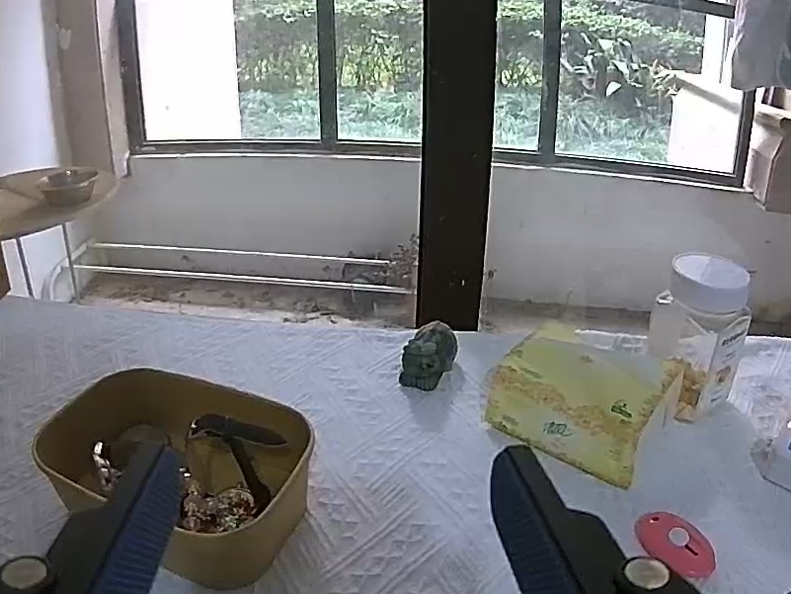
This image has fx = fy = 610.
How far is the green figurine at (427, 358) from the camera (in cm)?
49.8
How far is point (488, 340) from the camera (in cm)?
52.9
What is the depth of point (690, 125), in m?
1.807
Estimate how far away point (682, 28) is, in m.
1.652
